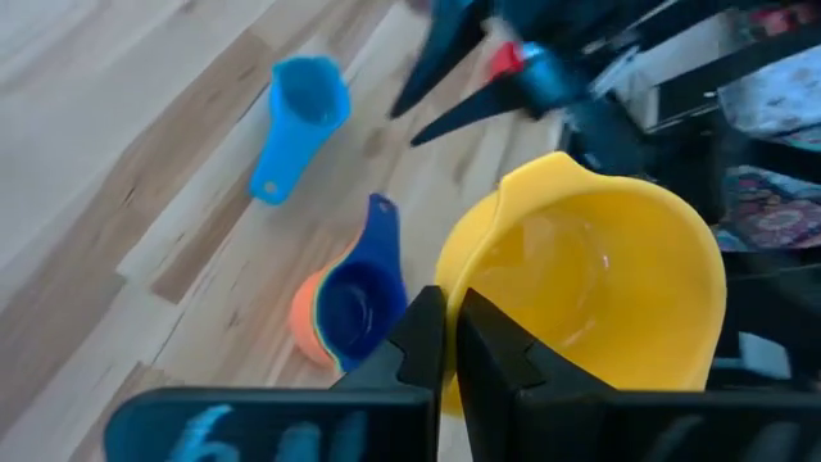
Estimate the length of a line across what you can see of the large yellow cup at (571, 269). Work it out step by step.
True size ≈ 7.5 cm
Opposite edges: (439, 261), (723, 279)
Size in the image = √((723 − 439)² + (279 − 261)²) = 285 px
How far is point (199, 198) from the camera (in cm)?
30.7
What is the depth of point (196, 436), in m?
0.036
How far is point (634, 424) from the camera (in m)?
0.036
